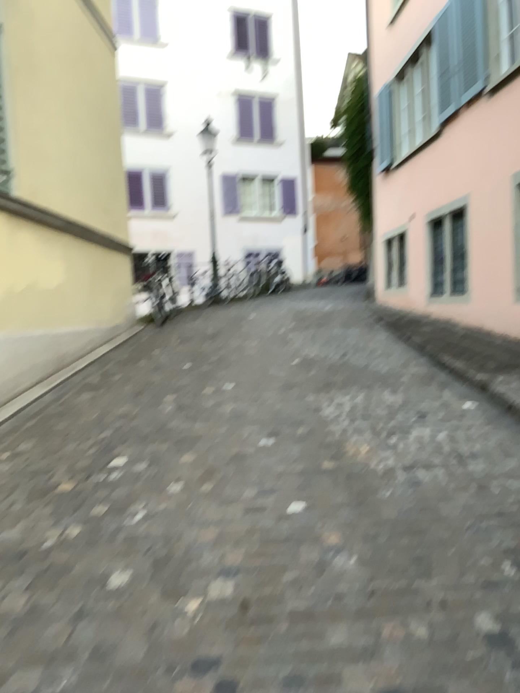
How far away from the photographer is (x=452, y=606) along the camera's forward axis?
211cm

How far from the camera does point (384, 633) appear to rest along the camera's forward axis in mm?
1971

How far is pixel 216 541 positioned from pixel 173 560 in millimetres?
224

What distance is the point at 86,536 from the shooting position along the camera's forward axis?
105 inches

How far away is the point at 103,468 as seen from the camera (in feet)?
11.1

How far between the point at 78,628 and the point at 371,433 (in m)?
2.45

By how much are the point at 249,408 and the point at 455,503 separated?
2.01 meters

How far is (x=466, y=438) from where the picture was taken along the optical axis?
378 centimetres

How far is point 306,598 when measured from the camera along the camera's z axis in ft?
7.11

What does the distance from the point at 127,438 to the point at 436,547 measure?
84.7 inches

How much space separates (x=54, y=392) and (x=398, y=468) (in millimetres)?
2920

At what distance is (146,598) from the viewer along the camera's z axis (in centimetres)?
219

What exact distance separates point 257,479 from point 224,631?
4.21 ft

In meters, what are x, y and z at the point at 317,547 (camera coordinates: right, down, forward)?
(0.25, 0.90, 2.52)

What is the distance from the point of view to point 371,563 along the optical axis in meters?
2.40

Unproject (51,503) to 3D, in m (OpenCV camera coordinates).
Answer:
(-1.07, 0.85, 2.99)

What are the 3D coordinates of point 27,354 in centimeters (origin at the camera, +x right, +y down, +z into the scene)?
(-189, 13, 475)

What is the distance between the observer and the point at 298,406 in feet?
15.3
